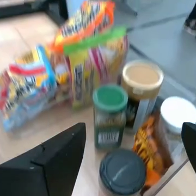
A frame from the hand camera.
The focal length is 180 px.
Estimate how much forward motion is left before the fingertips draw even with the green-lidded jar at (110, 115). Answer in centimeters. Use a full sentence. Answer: The green-lidded jar at (110, 115) lies ahead of the gripper tips, along the gripper axis, by 10.2 centimeters.
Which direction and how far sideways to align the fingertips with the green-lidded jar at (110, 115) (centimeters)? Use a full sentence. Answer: The horizontal offset in the image from the tool tip to the green-lidded jar at (110, 115) is 1.8 centimeters to the left.
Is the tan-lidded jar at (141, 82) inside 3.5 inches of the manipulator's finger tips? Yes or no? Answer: no
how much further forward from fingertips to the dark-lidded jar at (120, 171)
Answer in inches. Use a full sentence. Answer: Only counting the approach direction, the dark-lidded jar at (120, 171) is forward of the fingertip plane by 1.3 inches.
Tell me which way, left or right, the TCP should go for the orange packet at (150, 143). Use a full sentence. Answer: To bring the tool in line with the orange packet at (150, 143), nudge it right.
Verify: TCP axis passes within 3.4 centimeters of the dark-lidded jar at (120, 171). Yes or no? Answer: no
